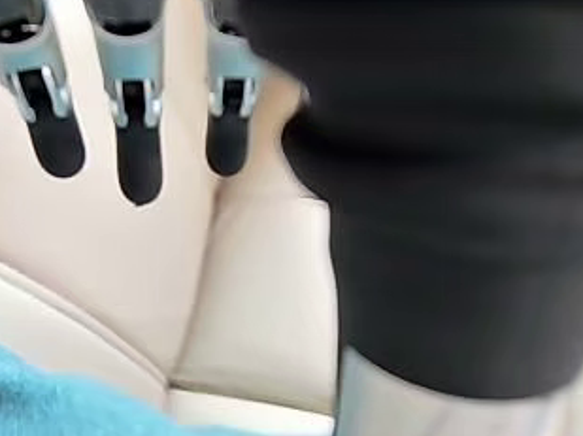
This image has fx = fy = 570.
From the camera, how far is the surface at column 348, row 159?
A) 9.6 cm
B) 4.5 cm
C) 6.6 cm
C)
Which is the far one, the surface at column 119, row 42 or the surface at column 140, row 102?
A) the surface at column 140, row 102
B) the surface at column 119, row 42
A)
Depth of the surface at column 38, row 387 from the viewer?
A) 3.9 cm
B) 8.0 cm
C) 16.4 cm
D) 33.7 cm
C)
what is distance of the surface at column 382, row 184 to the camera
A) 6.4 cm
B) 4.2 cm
A)
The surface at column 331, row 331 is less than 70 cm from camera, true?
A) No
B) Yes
B)
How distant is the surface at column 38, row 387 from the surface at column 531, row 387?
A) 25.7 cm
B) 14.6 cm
B)
